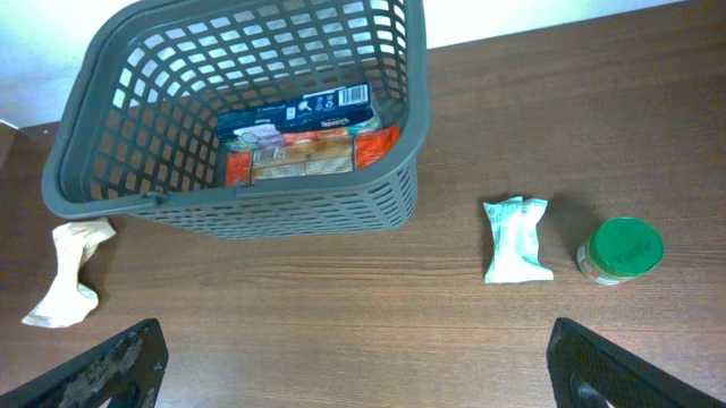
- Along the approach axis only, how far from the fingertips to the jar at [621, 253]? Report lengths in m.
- 0.277 m
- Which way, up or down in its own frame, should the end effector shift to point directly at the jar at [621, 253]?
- down
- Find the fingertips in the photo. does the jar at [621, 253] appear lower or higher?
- higher
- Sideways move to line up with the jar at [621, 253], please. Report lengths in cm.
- right 29.0 cm
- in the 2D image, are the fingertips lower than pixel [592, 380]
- no
